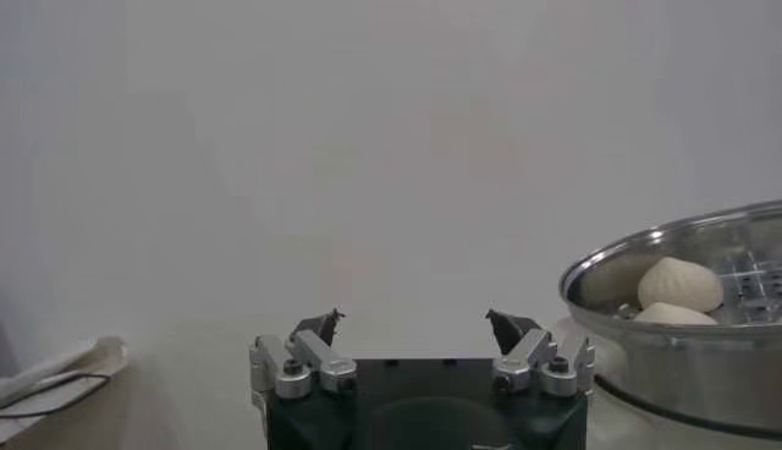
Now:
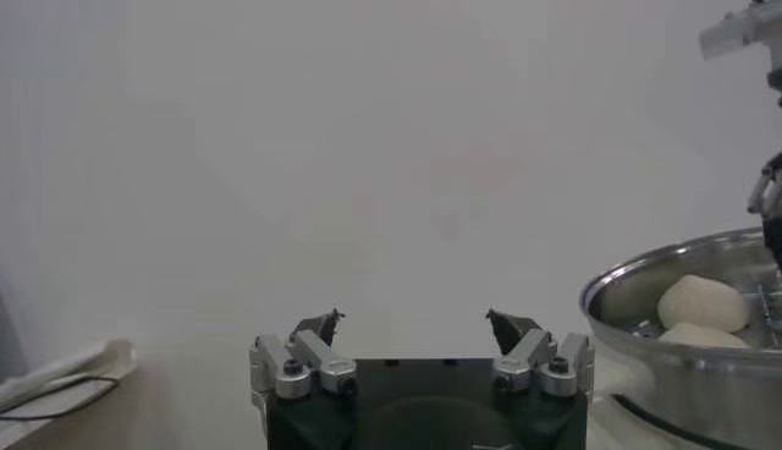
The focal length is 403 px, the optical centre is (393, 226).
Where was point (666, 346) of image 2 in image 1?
[642, 326]
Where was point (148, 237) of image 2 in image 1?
[135, 234]
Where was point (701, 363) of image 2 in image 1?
[674, 341]
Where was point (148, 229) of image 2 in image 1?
[135, 226]
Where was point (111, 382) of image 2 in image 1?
[103, 378]
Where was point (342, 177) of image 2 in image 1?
[328, 170]
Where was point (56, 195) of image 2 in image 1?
[41, 194]
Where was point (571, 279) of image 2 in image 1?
[556, 265]
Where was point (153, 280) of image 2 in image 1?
[142, 277]
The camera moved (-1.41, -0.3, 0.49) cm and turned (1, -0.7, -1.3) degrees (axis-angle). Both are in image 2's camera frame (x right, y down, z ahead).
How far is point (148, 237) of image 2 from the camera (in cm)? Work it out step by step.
Same point in image 1: (135, 234)
Lens distortion: small
Corrected for the turn = (135, 234) rotated by (-1, 0.7, 1.3) degrees = (142, 235)
Disparity in x = 142 − 148 = -6 px, too small to triangulate
Depth by eye ≈ 65.6 cm
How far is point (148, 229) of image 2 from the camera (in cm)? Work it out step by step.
Same point in image 1: (135, 226)
Lens distortion: small
Corrected for the turn = (135, 226) rotated by (-1, 0.7, 1.3) degrees = (142, 227)
Disparity in x = 142 − 148 = -6 px, too small to triangulate
Depth by eye ≈ 65.4 cm
